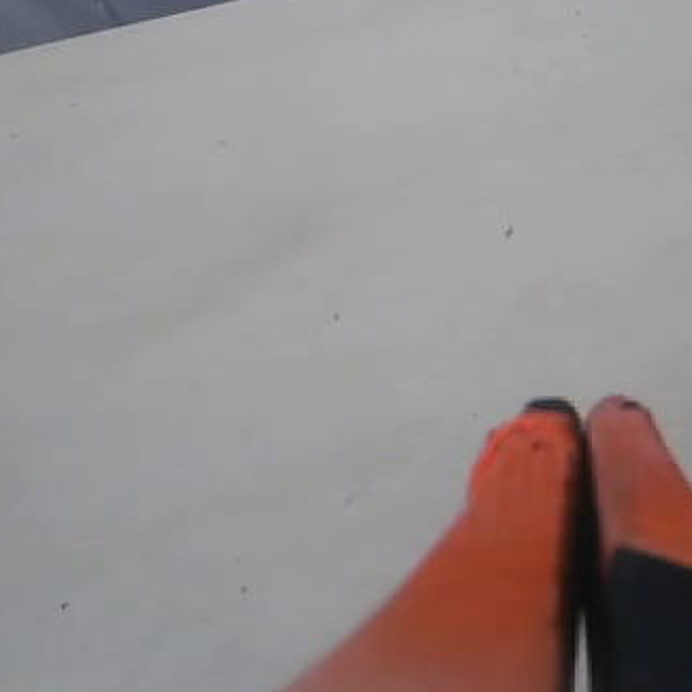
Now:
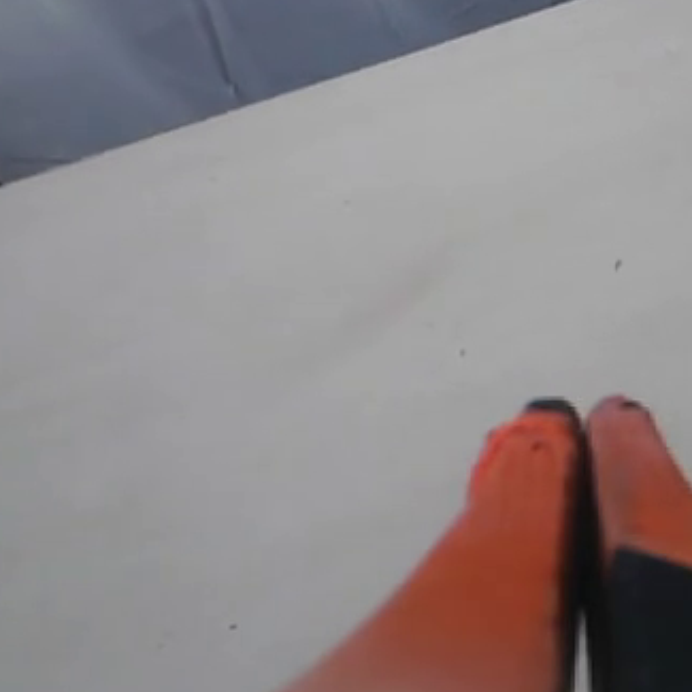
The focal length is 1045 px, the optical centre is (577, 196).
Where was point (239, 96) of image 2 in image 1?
[111, 16]
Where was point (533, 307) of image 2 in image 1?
[417, 273]
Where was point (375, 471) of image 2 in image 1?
[235, 440]
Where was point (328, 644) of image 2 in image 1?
[171, 625]
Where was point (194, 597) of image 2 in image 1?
[25, 568]
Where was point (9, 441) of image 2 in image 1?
out of view
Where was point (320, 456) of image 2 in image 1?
[175, 421]
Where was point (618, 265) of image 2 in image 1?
[510, 234]
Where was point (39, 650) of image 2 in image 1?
out of view
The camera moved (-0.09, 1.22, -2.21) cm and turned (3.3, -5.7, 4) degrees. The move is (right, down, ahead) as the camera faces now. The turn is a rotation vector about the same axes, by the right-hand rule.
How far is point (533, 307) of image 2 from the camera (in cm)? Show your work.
In image 1: (417, 273)
Lens distortion: small
Corrected for the turn = (417, 273) rotated by (-3.3, 5.7, -4) degrees = (529, 340)
Shift in y = 340 - 307 = 33 px
Pixels from centre = 340 - 196 = 144 px
Depth = (focal length × move down - pixels from centre × move ahead) / shift = (1045 × 1.22 - 144 × (-2.21)) / 33 = (1274.9 - (-318.24)) / 33 = 1593.14 / 33 = 48.3 cm
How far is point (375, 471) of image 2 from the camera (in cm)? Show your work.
In image 1: (235, 440)
Lens distortion: small
Corrected for the turn = (235, 440) rotated by (-3.3, 5.7, -4) degrees = (362, 517)
Shift in y = 517 - 471 = 46 px
Pixels from centre = 517 - 196 = 321 px
Depth = (focal length × move down - pixels from centre × move ahead) / shift = (1045 × 1.22 - 321 × (-2.21)) / 46 = (1274.9 - (-709.41)) / 46 = 1984.31 / 46 = 43.1 cm
